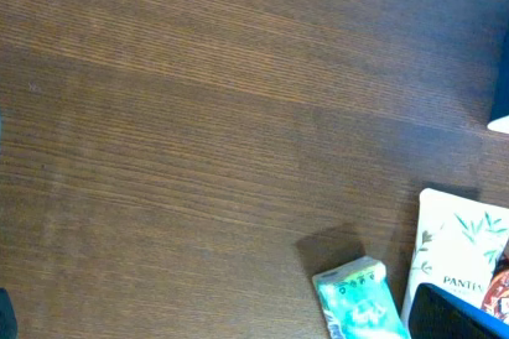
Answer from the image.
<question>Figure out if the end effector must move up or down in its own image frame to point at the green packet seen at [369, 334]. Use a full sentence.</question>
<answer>From the wrist cam's viewpoint, getting the tool on the green packet seen at [369, 334] means going down.</answer>
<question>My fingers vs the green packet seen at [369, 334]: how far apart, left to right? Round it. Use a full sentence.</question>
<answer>The off-center distance of the green packet seen at [369, 334] from the gripper centerline is 11 cm right.</answer>
